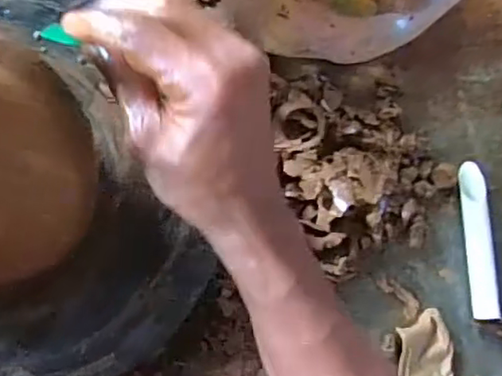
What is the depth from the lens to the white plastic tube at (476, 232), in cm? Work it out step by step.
Opposite edges: (469, 161), (488, 323)
True span across the line of sight ≈ 15.6 cm
Span in pixels = √((488 − 469)² + (323 − 161)²) = 163 px
Focal length ≈ 590 px
Depth = focal length × true span / span in pixels = 590 × 15.6 / 163 = 56.5 cm
